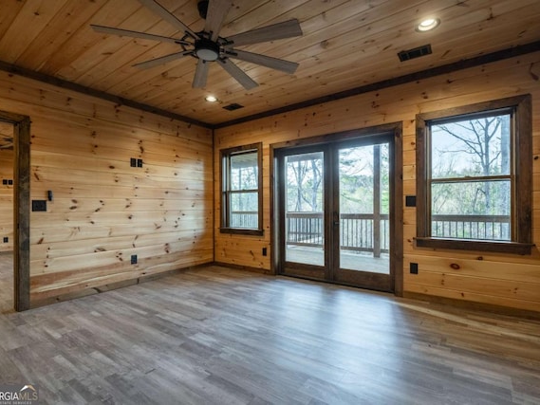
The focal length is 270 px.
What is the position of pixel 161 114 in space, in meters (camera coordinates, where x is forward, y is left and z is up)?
(4.67, 1.79, 1.47)

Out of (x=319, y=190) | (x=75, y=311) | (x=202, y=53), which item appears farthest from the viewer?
(x=319, y=190)

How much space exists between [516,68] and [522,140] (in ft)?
2.48

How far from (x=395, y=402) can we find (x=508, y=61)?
3401mm

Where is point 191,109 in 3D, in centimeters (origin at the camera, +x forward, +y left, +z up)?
(465, 130, 155)

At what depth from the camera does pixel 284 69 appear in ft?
7.97

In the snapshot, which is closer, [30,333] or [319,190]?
[30,333]

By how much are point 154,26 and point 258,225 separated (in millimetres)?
3192

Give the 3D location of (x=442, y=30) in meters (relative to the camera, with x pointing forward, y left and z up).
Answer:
(2.47, -1.60, 1.59)

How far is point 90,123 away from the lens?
12.7 ft

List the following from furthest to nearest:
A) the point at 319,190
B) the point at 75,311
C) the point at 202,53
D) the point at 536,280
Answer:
1. the point at 319,190
2. the point at 75,311
3. the point at 536,280
4. the point at 202,53

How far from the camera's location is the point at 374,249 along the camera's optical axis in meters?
3.77

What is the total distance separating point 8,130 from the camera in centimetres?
562

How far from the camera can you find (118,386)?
184 centimetres

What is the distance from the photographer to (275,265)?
182 inches

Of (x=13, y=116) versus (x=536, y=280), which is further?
(x=13, y=116)

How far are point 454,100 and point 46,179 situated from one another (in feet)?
16.2

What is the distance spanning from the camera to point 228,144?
17.3 ft

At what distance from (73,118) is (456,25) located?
448 cm

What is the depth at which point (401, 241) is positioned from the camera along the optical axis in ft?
11.1

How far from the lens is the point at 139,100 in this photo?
168 inches

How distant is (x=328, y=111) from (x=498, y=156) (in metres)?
2.17
